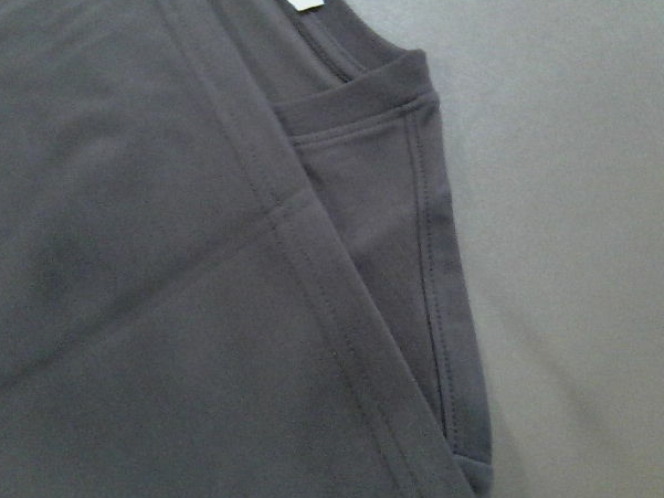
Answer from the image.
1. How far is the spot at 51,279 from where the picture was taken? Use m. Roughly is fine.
Around 0.20 m.
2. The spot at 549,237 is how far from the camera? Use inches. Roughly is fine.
About 7 in.
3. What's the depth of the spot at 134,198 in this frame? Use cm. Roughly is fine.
Looks like 20 cm.
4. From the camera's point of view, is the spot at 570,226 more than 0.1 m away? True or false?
True.
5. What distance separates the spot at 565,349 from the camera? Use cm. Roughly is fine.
Approximately 18 cm.
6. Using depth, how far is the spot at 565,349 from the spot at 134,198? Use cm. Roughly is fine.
The distance is about 17 cm.
